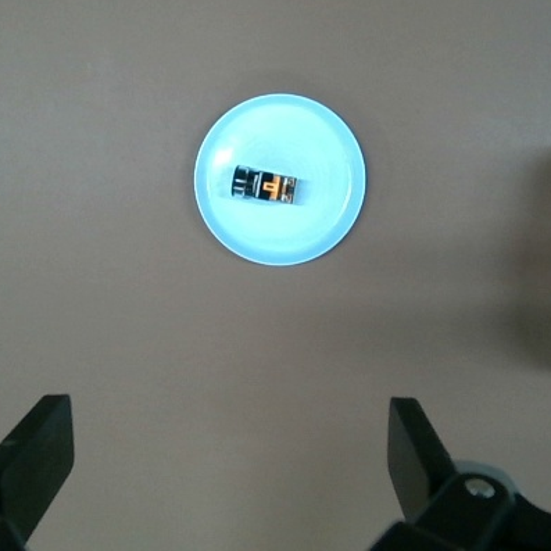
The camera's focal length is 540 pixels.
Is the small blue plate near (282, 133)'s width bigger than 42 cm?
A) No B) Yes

A

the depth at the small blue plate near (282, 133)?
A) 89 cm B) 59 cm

B

